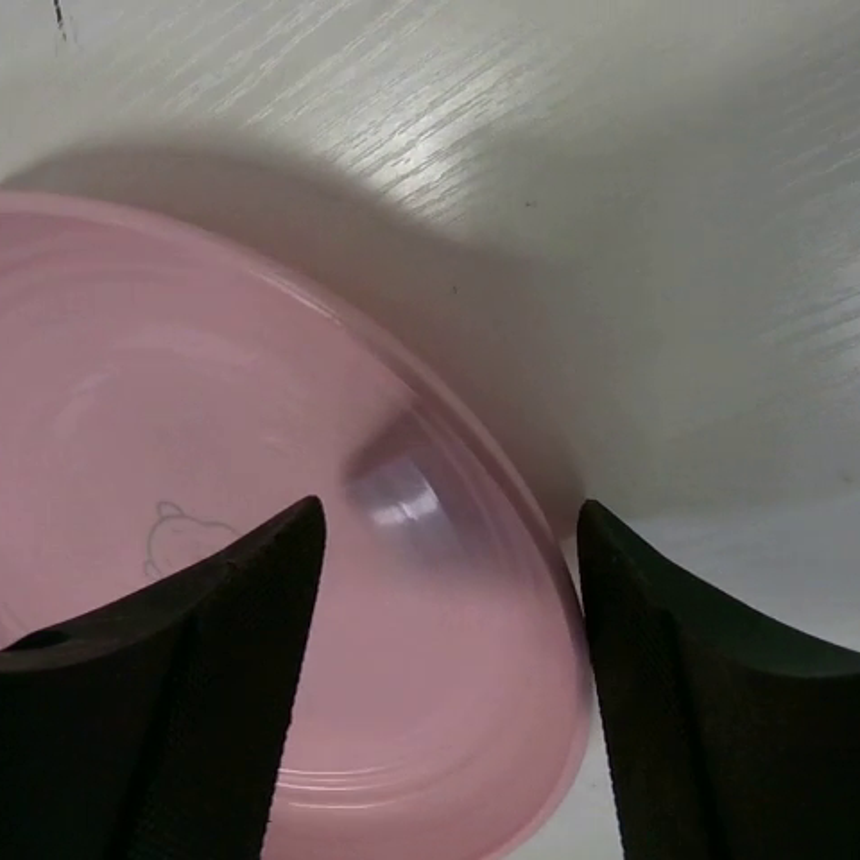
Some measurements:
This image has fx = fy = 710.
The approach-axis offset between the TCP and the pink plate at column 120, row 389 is 0.027 meters.
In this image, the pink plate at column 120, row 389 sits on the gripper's left.
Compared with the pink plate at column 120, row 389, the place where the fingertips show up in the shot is lower.
